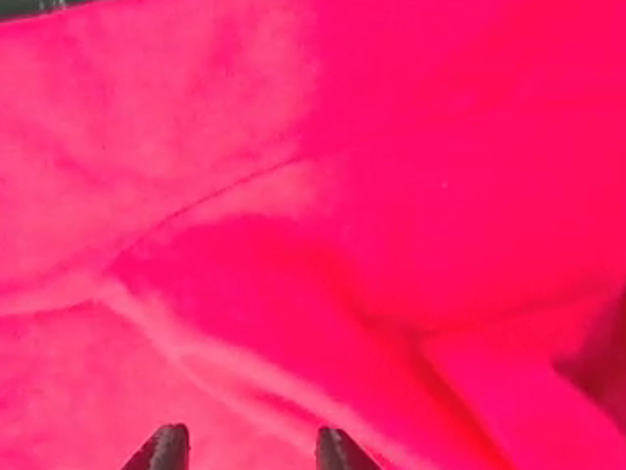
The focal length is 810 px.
Say how far point (136, 304) is from point (241, 282). [millimeters] Return JSON. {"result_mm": 41}
Point (241, 282) is less than 100 millimetres from camera, true? Return JSON. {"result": false}
Find the real distance, not the image one, between point (481, 312) and point (534, 206). [millimeters] Return JSON. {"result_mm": 39}
Guess how far point (534, 206) is from the lens. [millimeters] Return JSON. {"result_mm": 265}
Estimate the distance from the camera to point (167, 403). [millimeters] Return JSON. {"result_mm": 304}
How far is point (514, 462) from where the picture was taken? [millimeters] Return JSON. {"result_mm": 277}
depth from camera for point (136, 304)
[millimeters] Return JSON. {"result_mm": 291}
